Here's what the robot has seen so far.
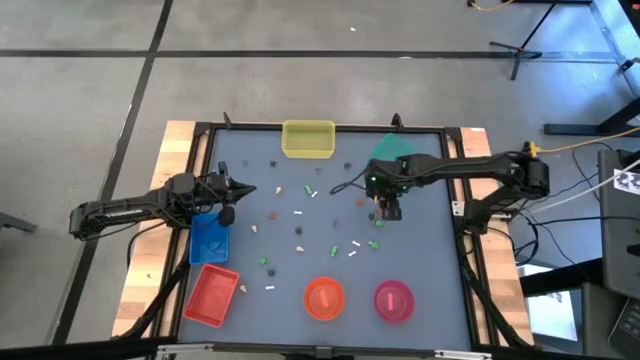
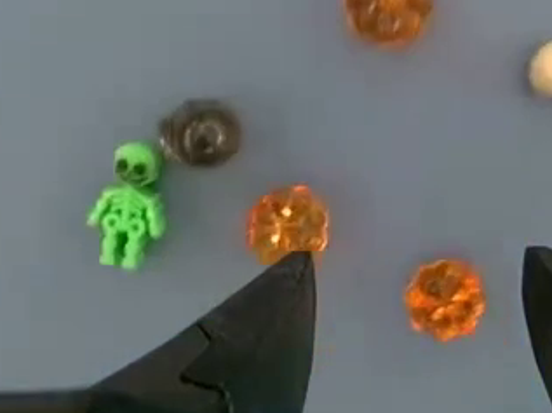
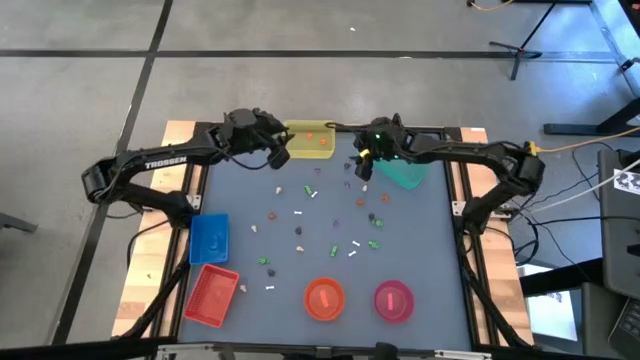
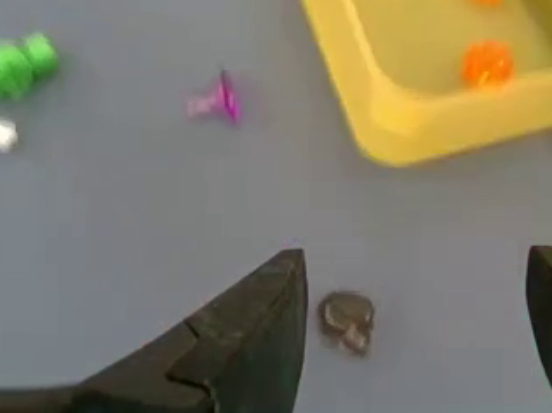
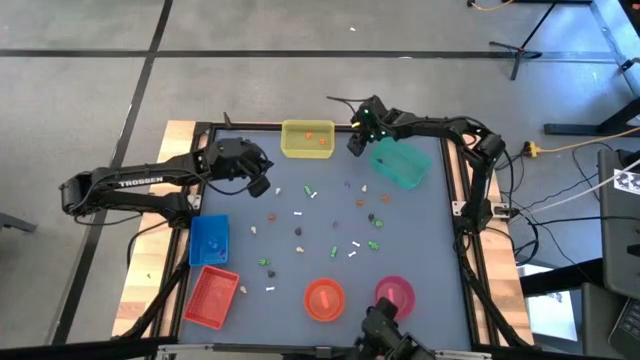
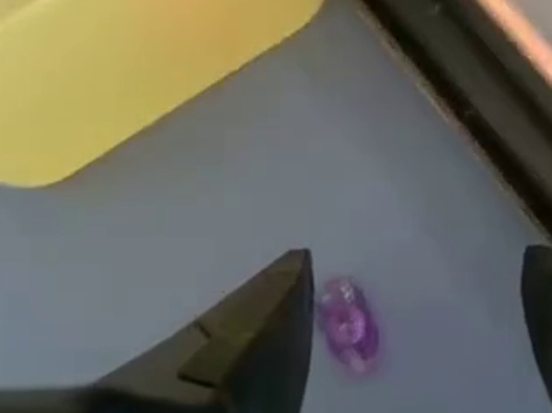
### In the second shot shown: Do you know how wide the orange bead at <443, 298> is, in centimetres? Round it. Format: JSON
{"answer_cm": 2}

